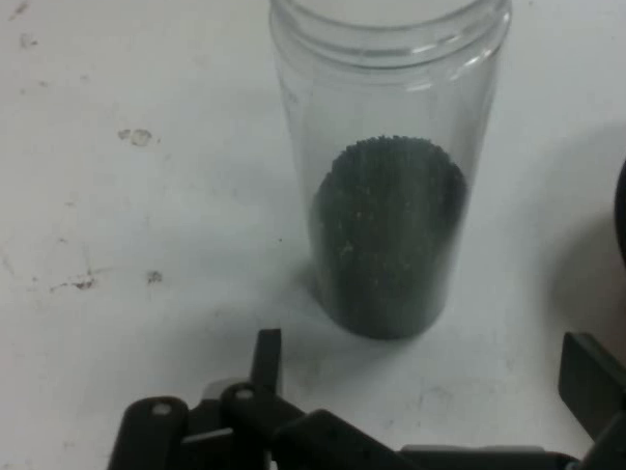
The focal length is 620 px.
Point to a jar.
(387, 162)

distance from camera to the spot at (183, 254)?
~325 millimetres

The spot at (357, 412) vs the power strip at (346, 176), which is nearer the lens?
power strip not visible

How far is the spot at (288, 374) from where the picture was taken?
~286 millimetres

